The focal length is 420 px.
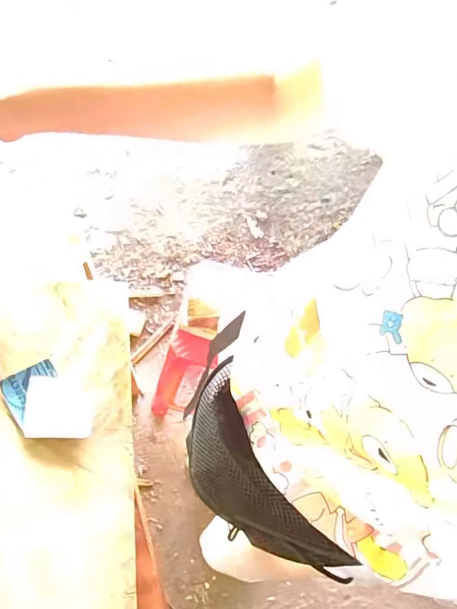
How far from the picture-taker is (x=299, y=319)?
30.8 cm

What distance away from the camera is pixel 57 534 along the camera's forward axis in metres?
0.337

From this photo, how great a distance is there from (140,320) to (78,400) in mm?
1033

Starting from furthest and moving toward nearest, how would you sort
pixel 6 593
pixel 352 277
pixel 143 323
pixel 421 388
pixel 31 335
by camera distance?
pixel 143 323 > pixel 31 335 > pixel 6 593 > pixel 352 277 > pixel 421 388

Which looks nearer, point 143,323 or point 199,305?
point 199,305

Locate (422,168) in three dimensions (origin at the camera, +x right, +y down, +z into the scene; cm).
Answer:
(9.0, -6.0, 21.8)

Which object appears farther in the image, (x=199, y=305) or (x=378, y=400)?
(x=199, y=305)

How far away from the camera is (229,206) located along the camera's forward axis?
5.302 feet

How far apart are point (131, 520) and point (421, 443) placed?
284 mm

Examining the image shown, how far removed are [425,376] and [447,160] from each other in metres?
0.098

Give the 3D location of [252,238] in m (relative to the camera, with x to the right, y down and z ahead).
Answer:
(0.078, -0.217, 1.593)

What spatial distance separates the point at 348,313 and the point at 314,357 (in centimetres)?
4.2

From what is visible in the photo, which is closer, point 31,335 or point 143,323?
point 31,335

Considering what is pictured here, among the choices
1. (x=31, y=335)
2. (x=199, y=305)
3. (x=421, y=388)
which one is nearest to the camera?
(x=421, y=388)

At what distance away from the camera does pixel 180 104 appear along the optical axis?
39.2 centimetres

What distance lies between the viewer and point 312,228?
1.623m

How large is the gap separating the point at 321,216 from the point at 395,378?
1.492 metres

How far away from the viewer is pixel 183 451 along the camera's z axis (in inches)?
49.60

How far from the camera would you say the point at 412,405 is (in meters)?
0.213

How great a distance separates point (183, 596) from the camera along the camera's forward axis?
1064 millimetres

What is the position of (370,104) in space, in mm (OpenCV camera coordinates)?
(88, -122, 298)

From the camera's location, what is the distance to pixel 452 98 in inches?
8.39

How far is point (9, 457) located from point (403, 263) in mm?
358
